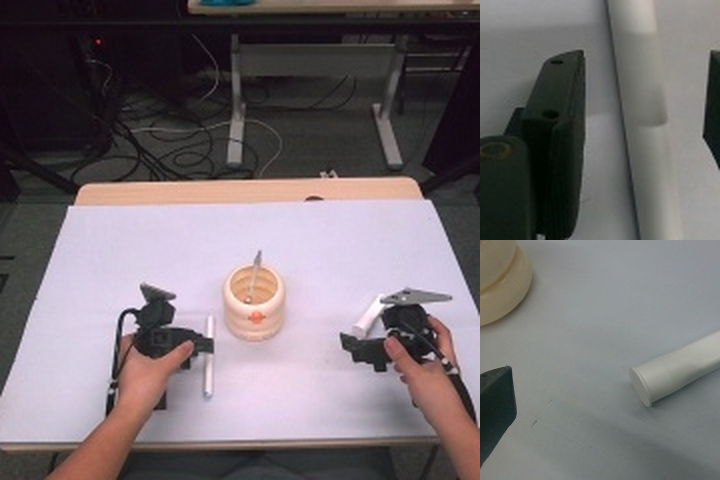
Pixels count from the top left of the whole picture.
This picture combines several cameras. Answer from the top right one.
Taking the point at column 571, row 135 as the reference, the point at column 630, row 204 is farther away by 48 mm.
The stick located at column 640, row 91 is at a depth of 113 mm.
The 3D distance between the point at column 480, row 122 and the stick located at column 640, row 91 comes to 42 mm.
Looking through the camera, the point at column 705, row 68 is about 134 mm away.
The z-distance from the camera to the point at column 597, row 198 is 117 mm.
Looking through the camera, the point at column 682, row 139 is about 131 mm away.
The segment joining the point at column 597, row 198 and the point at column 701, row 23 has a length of 64 mm.
